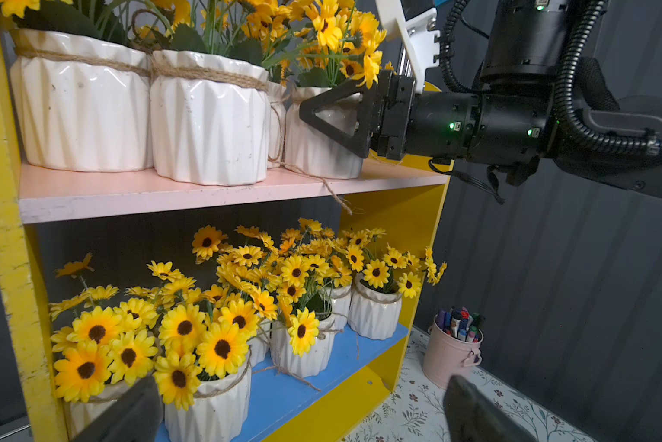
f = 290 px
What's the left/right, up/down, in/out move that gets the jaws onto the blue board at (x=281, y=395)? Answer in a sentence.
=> The fingertips need to go 2.4 cm left, 26.1 cm down and 17.7 cm forward.
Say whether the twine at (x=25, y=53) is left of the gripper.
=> Yep
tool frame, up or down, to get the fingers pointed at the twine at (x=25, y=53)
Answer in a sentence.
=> For pointing at the twine at (x=25, y=53), the required vertical shift in the gripper frame is up.
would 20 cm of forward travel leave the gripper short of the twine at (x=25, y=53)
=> Nope
